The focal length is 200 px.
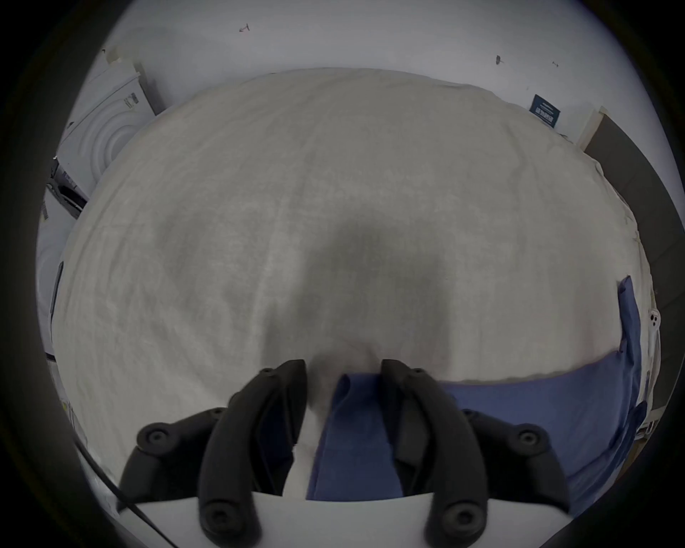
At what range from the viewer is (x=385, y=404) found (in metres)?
0.094

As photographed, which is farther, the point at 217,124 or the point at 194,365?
the point at 217,124

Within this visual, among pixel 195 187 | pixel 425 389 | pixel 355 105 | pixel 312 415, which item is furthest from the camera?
pixel 355 105

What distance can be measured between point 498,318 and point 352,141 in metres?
0.215

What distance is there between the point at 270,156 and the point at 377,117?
0.508 ft

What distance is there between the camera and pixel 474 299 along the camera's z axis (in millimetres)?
120

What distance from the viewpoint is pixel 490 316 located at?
115 millimetres

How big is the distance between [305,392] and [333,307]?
0.176ft

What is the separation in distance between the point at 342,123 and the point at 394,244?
0.190 meters

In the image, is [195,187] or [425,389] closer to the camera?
[425,389]

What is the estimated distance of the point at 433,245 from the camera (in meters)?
0.136

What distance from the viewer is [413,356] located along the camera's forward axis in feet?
0.356

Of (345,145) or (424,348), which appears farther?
(345,145)

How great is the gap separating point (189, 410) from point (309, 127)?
0.307 meters

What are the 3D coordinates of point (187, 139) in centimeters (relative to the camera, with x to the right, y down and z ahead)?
(-29.0, -25.3, 24.5)

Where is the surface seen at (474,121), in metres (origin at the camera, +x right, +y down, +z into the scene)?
(0.233, -0.272, 0.239)

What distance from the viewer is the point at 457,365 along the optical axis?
0.105 m

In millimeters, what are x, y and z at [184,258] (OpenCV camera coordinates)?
(-135, -14, 138)

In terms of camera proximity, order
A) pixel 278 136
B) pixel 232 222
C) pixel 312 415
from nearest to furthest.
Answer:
pixel 312 415 → pixel 232 222 → pixel 278 136

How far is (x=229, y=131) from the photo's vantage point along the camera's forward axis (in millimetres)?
228

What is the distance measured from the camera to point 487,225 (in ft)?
0.470

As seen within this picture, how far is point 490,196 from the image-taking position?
157mm

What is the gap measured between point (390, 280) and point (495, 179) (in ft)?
0.606
